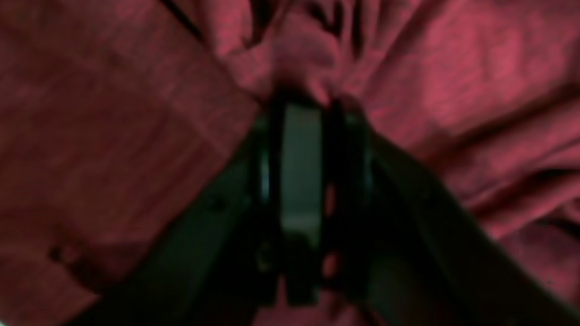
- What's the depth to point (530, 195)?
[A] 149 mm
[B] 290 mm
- A
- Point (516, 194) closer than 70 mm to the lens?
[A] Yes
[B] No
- B
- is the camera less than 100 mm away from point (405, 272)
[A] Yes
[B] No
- A
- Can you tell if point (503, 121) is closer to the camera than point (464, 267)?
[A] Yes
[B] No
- B
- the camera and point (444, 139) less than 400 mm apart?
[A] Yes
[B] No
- A
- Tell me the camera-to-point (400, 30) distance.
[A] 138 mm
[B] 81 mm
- A
